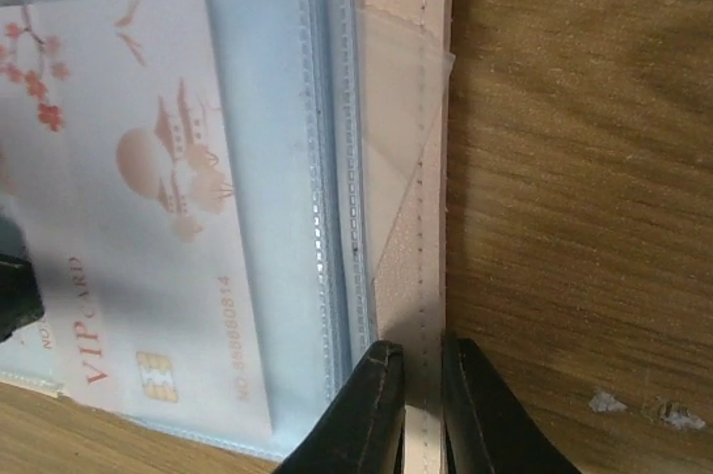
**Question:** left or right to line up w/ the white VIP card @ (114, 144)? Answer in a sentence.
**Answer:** Aligning the TCP with the white VIP card @ (114, 144) requires a shift to the left.

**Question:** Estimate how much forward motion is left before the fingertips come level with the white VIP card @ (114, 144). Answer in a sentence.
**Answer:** For the fingertips to be even with the white VIP card @ (114, 144), the arm must advance 0.7 inches.

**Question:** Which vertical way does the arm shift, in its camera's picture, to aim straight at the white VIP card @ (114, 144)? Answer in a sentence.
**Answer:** Going by the hand-eye camera, the hand must shift toward the white VIP card @ (114, 144) up.

